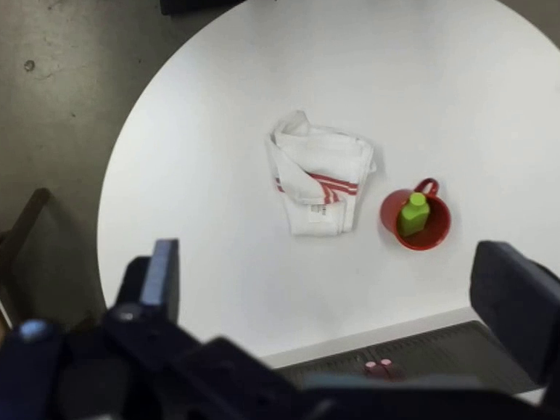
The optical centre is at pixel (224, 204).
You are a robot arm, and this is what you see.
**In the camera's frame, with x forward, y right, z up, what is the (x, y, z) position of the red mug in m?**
(0.867, 0.280, -0.013)

